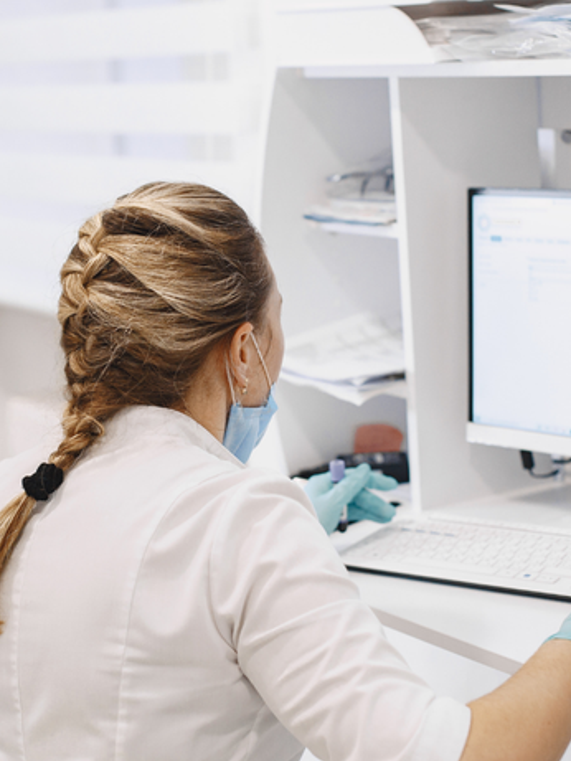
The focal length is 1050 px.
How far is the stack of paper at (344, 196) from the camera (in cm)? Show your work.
Edges: (303, 215), (396, 214)
Physical size: about 14.4 cm
Apparent size = sqrt((396 - 303)^2 + (215 - 214)^2) = 93 px
Distance from the camera = focal length * physical size / apparent size = 1050 * 14.4 / 93 = 162.6 cm
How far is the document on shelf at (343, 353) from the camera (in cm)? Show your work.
Edges: (283, 359), (404, 359)
Physical size: about 18.9 cm
Apparent size = 404 - 283 = 121 px
Distance from the camera = focal length * physical size / apparent size = 1050 * 18.9 / 121 = 164.0 cm
